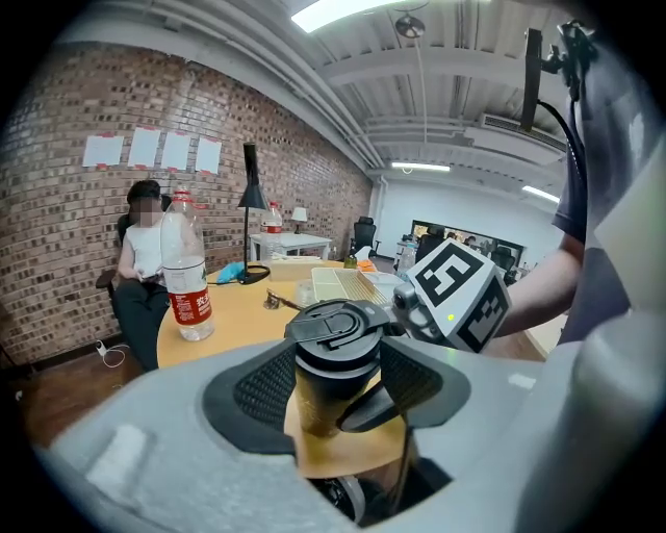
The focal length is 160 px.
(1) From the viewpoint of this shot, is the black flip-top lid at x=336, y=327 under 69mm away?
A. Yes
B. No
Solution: B
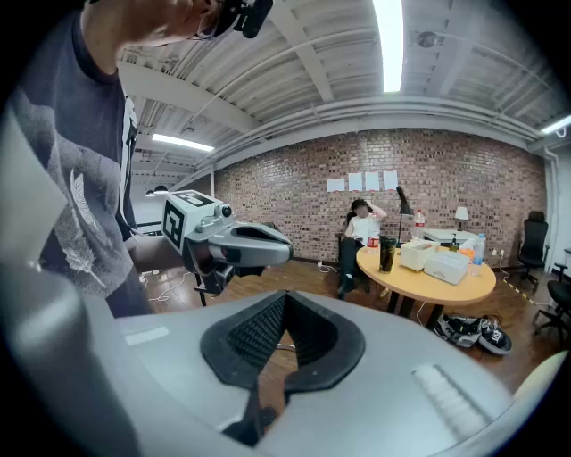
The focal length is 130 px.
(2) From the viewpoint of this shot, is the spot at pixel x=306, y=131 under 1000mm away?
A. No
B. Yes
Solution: A
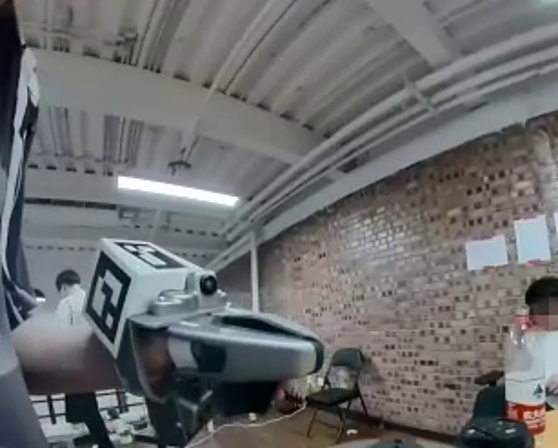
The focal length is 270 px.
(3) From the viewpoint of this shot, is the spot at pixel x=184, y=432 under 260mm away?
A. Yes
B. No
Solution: A
